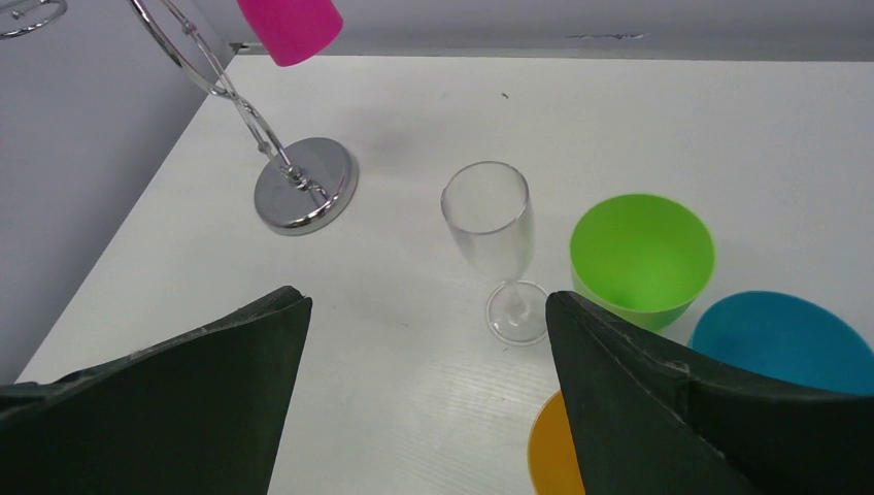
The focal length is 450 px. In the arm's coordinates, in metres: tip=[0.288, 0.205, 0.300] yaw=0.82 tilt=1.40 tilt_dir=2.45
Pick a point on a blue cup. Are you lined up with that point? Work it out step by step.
Blue cup: pixel (763, 330)
Going straight down, the gripper lands at: (527, 422)
Gap right in the picture ≈ 0.160 m
Gap up in the picture ≈ 0.031 m
Picture right, in the arm's axes = (cos(yaw), sin(yaw)) = (cos(0.82), sin(0.82)) = (0.682, 0.731)
Picture up, in the arm's axes = (-sin(yaw), cos(yaw)) = (-0.731, 0.682)
Move = gap right × picture right + gap up × picture up = 0.160 × (0.682, 0.731) + 0.031 × (-0.731, 0.682) = (0.086, 0.138) m
Goal = tip + move = (0.288, 0.205) + (0.086, 0.138) = (0.374, 0.343) m
Length of the move = √(0.086² + 0.138²) = 0.163 m
Lined up (within 0.02 m)? 0.163 ≥ 0.02, so no
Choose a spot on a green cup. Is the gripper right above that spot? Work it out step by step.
Green cup: pixel (641, 241)
Going straight down, the gripper lands at: (527, 422)
Gap right in the picture ≈ 0.102 m
Gap up in the picture ≈ 0.097 m
Picture right, in the arm's axes = (cos(yaw), sin(yaw)) = (cos(0.82), sin(0.82)) = (0.682, 0.731)
Picture up, in the arm's axes = (-sin(yaw), cos(yaw)) = (-0.731, 0.682)
Move = gap right × picture right + gap up × picture up = 0.102 × (0.682, 0.731) + 0.097 × (-0.731, 0.682) = (-0.001, 0.141) m
Goal = tip + move = (0.288, 0.205) + (-0.001, 0.141) = (0.287, 0.346) m
Length of the move = √((-0.001)² + 0.141²) = 0.141 m
Lined up (within 0.02 m)? 0.141 ≥ 0.02, so no
